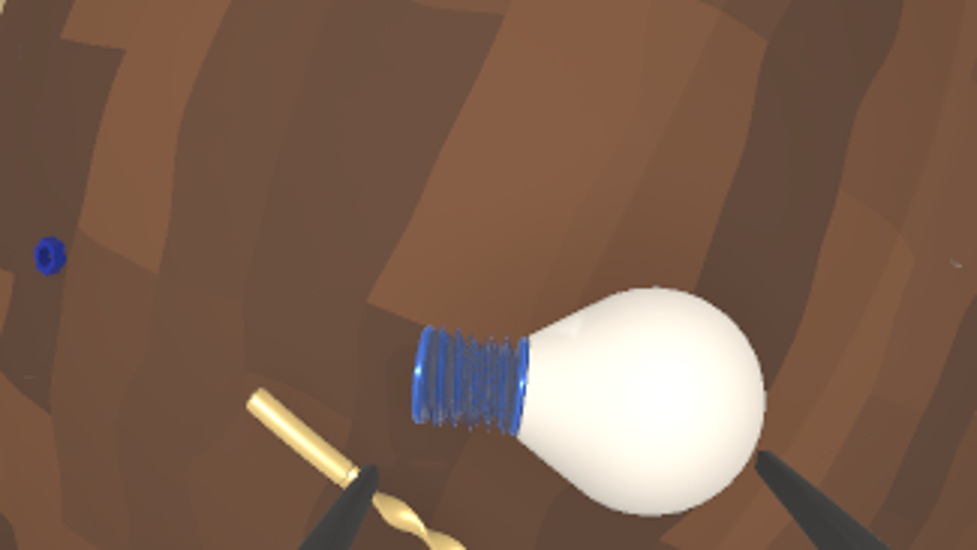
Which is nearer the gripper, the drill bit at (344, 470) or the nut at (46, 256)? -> drill bit
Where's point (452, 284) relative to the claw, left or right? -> left
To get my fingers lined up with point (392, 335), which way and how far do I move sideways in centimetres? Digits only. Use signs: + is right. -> -5
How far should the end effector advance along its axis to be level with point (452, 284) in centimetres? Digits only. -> 6
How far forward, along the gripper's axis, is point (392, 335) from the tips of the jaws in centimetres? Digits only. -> 6
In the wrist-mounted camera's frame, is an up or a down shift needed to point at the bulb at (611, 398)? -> up
